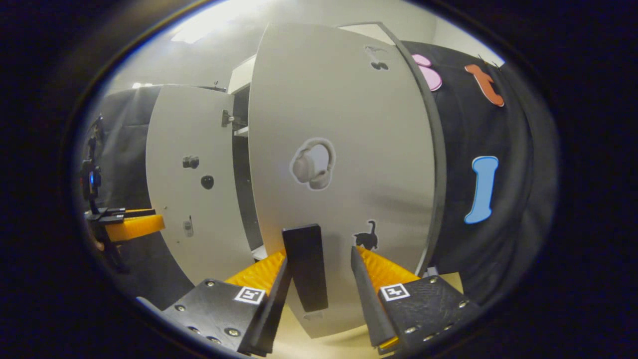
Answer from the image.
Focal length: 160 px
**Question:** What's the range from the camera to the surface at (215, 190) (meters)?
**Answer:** 0.342m or so.

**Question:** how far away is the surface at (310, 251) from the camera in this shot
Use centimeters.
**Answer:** It's 13.6cm away.

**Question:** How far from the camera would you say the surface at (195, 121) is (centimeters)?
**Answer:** Estimated at 27.1cm.

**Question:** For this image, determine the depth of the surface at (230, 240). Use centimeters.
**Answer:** That's 36.9cm.

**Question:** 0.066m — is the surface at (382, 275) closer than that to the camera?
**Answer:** no

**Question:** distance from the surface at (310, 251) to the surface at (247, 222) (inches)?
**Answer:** Around 15.5in.

